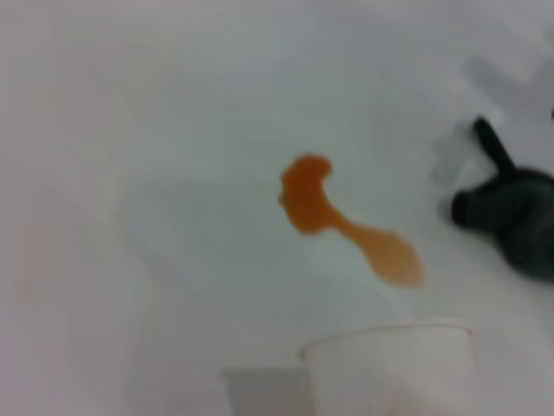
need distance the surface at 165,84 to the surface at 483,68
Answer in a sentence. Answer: I'd say 281 mm.
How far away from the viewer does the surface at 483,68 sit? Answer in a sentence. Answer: It's 460 mm away.
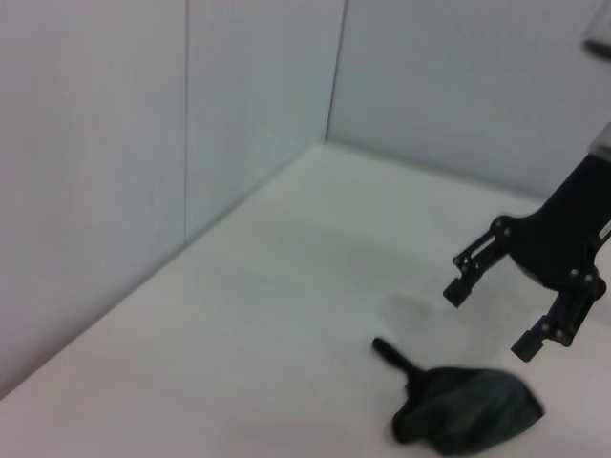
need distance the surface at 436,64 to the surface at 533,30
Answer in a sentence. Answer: I'd say 128 mm.
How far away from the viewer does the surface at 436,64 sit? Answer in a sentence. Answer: It's 817 mm away.
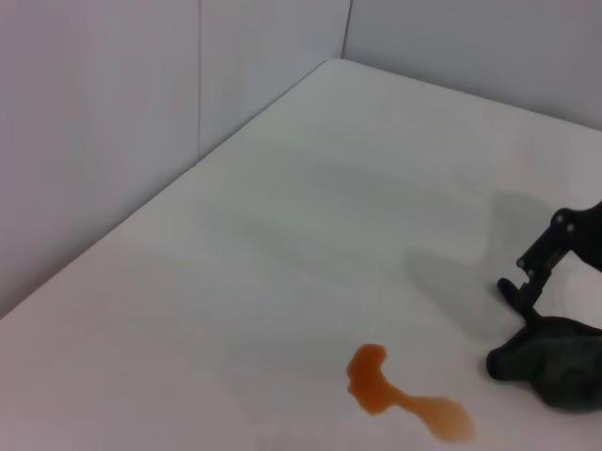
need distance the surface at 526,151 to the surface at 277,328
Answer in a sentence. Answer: I'd say 439 mm.
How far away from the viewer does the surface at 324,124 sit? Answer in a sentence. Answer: It's 712 mm away.
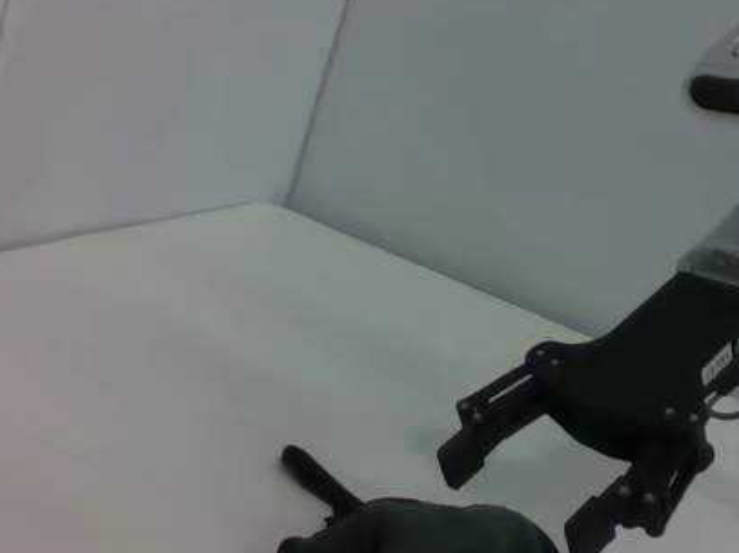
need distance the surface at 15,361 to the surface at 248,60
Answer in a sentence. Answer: I'd say 350 mm.
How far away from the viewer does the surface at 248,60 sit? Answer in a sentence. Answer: It's 818 mm away.
